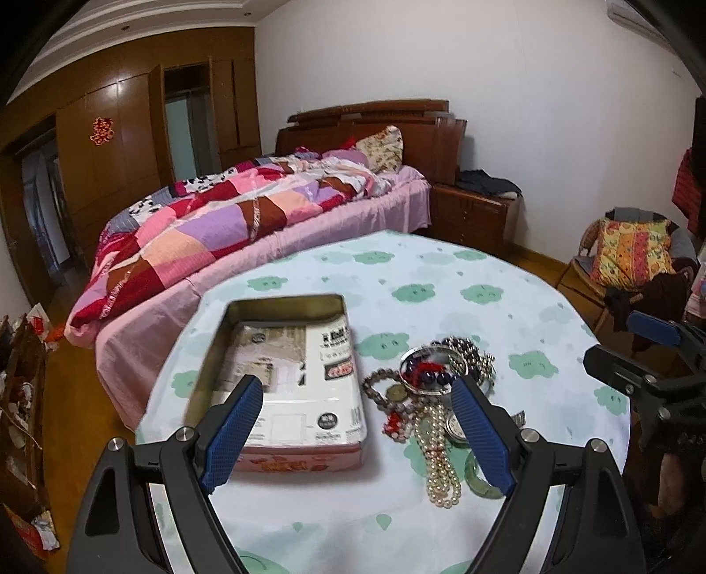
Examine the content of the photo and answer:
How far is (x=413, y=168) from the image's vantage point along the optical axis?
168.1 centimetres

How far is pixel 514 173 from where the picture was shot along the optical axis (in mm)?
1469

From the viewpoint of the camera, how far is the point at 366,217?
126.8cm

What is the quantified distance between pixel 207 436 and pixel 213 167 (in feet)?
11.99

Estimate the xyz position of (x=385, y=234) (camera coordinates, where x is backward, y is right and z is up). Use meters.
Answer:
(-0.554, 0.061, 0.145)

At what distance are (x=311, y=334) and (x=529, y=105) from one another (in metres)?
1.94

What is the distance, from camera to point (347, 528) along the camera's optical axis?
0.15 m

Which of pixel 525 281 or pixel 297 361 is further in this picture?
pixel 525 281

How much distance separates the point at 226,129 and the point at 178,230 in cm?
273.4

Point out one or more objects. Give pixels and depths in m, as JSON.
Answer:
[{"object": "tin", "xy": [283, 383], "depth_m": 0.272}]

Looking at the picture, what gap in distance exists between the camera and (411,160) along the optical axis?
1693mm

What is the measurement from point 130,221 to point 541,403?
75.21 inches

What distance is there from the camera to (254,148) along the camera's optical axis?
3.01 meters

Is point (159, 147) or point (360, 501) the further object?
point (159, 147)

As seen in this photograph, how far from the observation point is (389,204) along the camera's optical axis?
4.532ft

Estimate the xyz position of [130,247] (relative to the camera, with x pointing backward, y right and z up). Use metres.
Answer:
(-0.830, -0.946, 0.236)

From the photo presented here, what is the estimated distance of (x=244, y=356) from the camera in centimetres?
29.9

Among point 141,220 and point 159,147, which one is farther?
point 159,147
